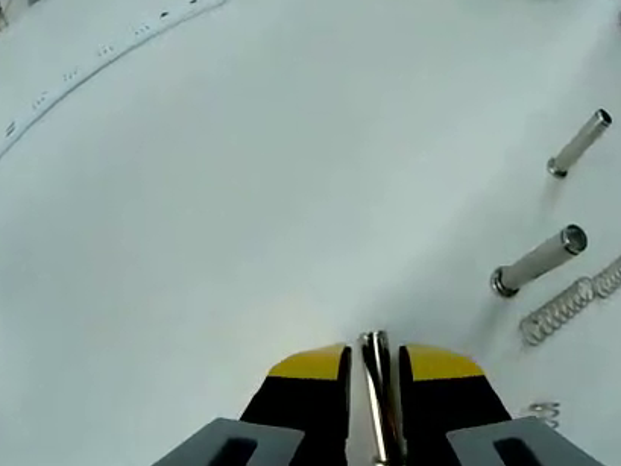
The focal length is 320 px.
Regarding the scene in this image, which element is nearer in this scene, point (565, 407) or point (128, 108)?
point (565, 407)

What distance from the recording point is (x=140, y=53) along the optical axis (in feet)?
0.743

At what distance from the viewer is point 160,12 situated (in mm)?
259

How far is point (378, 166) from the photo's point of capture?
17.0 centimetres

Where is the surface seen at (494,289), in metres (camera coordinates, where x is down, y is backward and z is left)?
(0.030, -0.139, -0.089)

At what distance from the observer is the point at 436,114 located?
0.186 m

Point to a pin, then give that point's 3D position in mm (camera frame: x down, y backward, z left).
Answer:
[381, 392], at (66, -118, -27)

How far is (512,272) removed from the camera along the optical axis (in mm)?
124

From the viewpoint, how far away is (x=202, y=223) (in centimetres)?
15.8

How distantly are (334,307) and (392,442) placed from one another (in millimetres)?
65

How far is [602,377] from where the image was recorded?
0.111 m

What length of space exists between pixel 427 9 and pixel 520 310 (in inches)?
11.51

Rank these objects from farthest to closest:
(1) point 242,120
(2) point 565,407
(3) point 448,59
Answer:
(3) point 448,59, (1) point 242,120, (2) point 565,407

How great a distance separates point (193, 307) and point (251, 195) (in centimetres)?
6.4

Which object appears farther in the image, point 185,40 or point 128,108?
point 185,40

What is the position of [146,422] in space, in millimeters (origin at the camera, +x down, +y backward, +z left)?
(89, -118, 81)

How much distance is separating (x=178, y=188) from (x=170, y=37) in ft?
0.571

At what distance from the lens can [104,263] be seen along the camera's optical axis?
0.150 metres
